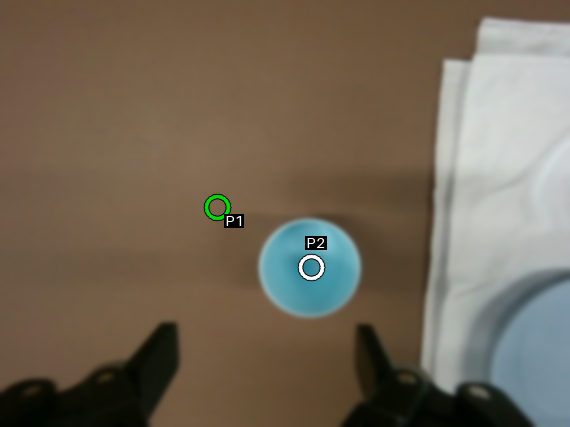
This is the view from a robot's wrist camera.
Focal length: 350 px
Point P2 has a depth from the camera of 33 cm.
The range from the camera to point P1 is 33 cm.
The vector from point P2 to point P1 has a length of 11 cm.
